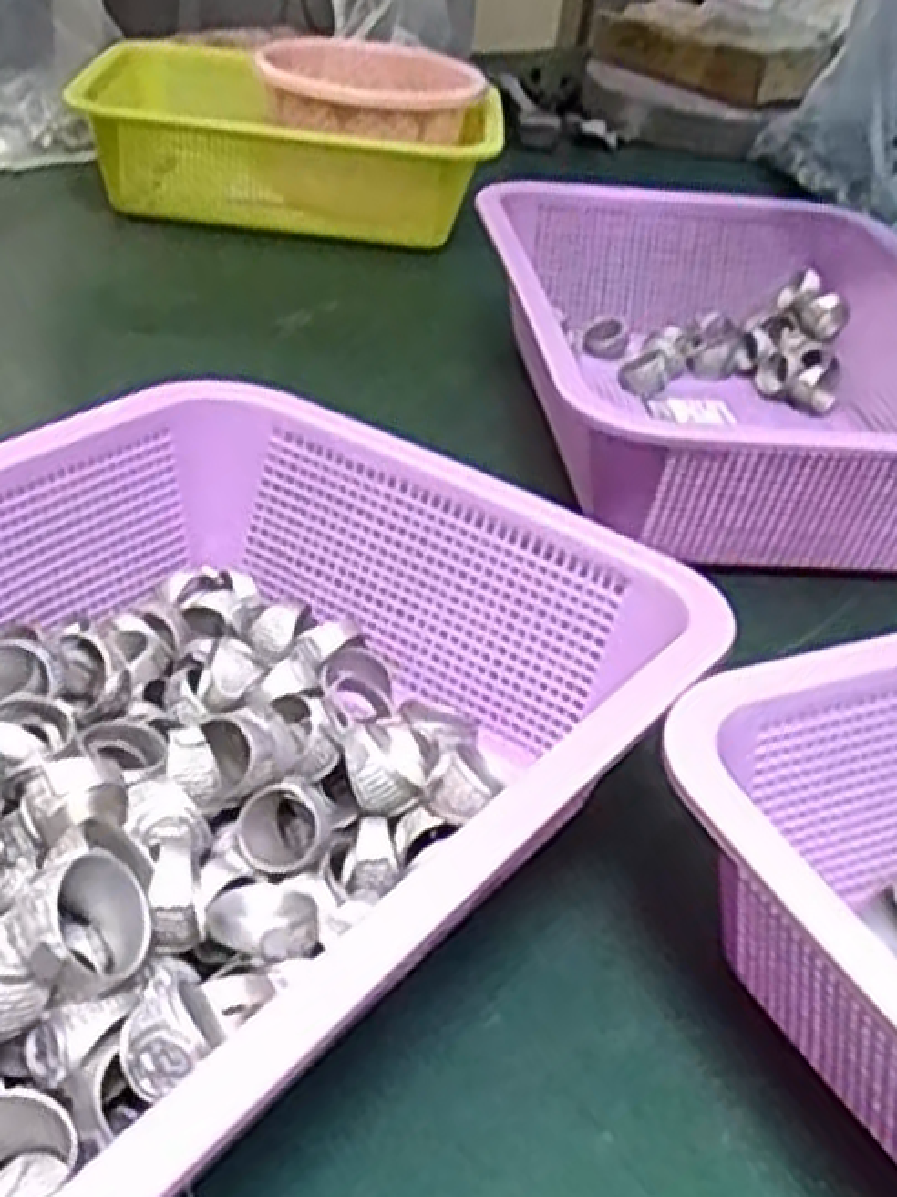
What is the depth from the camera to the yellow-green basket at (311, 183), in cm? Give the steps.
Opposite edges: (64, 97), (505, 147)
Physical size across the line of sight: about 29.6 cm
Apparent size = sqrt((505 - 64)^2 + (147 - 97)^2) = 444 px
Focal length: about 1390 px
Depth = focal length * physical size / apparent size = 1390 * 29.6 / 444 = 92.7 cm
